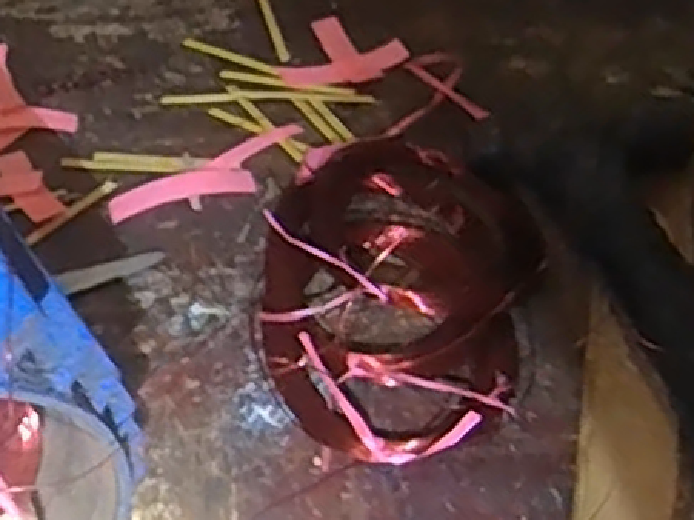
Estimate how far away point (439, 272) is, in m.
0.392
